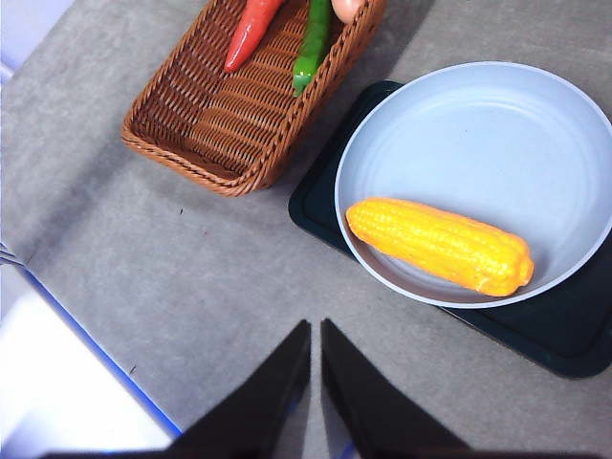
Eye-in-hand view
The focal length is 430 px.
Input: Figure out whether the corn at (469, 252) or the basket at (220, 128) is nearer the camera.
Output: The corn is closest.
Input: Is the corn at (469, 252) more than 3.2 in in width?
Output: No
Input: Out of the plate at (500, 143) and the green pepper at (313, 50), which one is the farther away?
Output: The green pepper is the farther one.
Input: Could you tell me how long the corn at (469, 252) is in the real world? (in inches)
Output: Roughly 5.3 in.
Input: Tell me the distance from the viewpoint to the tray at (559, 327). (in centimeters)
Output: Estimated at 28.3 cm.
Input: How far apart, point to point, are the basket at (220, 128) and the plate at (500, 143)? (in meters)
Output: Approximately 0.278 m.
